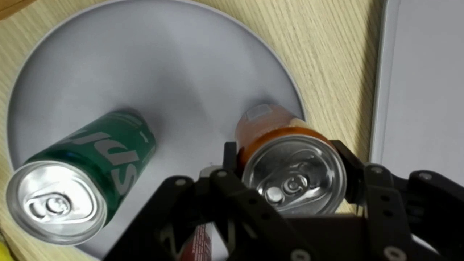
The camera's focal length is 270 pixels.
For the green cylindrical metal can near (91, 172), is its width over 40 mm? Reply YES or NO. YES.
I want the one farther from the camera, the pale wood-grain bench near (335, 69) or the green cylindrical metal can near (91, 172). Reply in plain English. Of the pale wood-grain bench near (335, 69) and the green cylindrical metal can near (91, 172), the more remote from the camera is the pale wood-grain bench.
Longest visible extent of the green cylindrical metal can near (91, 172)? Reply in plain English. In real life, the green cylindrical metal can near (91, 172) is about 112 mm long.
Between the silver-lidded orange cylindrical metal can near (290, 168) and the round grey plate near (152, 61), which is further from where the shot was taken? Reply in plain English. Seen from the camera, of the round grey plate near (152, 61) and the silver-lidded orange cylindrical metal can near (290, 168) the further one is the round grey plate.
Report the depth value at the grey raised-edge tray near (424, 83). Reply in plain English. The estimated depth of the grey raised-edge tray near (424, 83) from the camera is 253 mm.
